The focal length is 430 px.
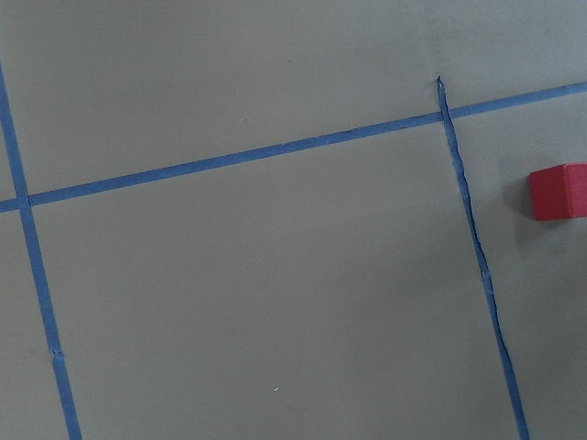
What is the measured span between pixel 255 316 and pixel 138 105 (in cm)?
22.2

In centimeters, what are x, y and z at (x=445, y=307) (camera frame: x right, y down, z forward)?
(14.8, 8.3, 41.8)

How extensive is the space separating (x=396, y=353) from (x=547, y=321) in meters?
0.161

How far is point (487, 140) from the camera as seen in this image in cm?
43.3

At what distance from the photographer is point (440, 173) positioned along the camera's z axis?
425mm

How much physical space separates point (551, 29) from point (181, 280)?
459mm

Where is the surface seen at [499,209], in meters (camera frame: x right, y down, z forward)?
(0.207, -0.013, 0.431)

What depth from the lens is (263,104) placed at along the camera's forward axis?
0.406m

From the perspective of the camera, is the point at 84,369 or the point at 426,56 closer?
the point at 84,369

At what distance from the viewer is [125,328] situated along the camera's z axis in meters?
0.381

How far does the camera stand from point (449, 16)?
17.12 inches

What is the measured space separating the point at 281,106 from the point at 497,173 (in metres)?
0.228

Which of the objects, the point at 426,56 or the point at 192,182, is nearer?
the point at 192,182

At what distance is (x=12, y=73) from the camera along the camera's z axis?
1.245 feet

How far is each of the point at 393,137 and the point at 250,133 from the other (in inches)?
5.52

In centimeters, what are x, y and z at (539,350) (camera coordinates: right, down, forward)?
(24.7, 12.9, 42.8)

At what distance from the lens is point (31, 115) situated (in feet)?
1.246

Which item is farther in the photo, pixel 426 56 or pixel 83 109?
pixel 426 56

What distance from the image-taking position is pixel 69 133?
383mm

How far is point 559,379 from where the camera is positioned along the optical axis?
429 mm

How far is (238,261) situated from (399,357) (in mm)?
180
